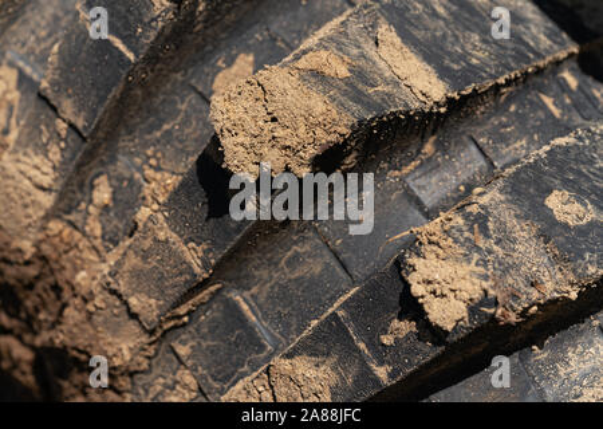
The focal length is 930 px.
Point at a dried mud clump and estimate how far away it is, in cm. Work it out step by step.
Pixel: (278, 119)
Edge pixels: (220, 138), (332, 105)
Span in pixels = sqrt((332 - 220)**2 + (138 - 105)**2) = 117 px
Physical span ~ 3.2 cm
Depth = focal length * physical span / span in pixels = 930 * 3.2 / 117 = 25.4 cm
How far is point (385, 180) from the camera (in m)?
0.273
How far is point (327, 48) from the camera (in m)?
0.261
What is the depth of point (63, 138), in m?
0.299
